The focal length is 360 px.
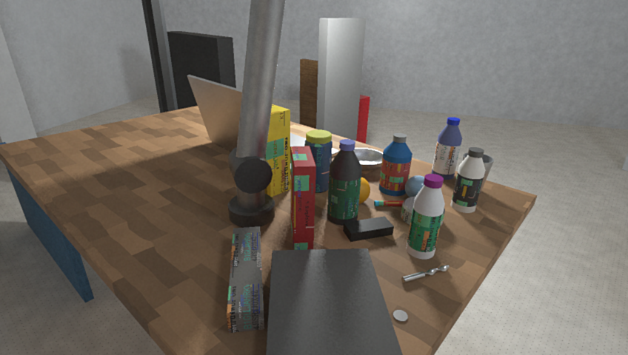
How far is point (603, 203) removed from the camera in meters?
2.20

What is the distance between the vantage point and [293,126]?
4.289 feet

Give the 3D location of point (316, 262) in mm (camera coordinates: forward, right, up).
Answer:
(575, 4, -136)

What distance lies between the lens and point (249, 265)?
0.55m

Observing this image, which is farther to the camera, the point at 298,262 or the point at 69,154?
the point at 69,154

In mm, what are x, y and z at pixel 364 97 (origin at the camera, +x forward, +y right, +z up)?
(2479, 352, 552)

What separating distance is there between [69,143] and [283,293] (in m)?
0.96

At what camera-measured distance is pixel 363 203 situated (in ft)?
2.65

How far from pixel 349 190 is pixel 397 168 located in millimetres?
176

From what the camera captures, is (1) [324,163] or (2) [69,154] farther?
(2) [69,154]

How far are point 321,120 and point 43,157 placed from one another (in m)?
1.26

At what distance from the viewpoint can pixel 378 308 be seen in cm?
49.0

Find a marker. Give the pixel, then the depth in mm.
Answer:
(388, 203), 790 mm

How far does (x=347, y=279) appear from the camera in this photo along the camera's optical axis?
0.54 m

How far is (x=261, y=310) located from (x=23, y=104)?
2.43 metres

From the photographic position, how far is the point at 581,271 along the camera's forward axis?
1.61 metres

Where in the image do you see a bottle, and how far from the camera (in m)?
[469, 181], 0.751 m

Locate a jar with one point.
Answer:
(321, 156)

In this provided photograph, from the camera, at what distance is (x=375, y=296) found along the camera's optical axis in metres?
0.51

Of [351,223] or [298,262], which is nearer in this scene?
[298,262]
